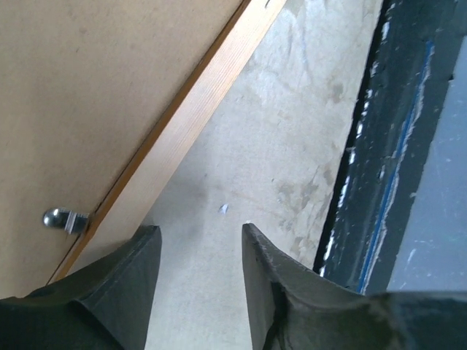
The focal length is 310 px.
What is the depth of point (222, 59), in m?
0.145
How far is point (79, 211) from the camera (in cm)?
12.8
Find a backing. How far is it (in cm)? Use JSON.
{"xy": [36, 95], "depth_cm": 10.8}
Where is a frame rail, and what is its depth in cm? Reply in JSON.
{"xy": [195, 117], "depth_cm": 14.4}
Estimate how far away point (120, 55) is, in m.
0.121
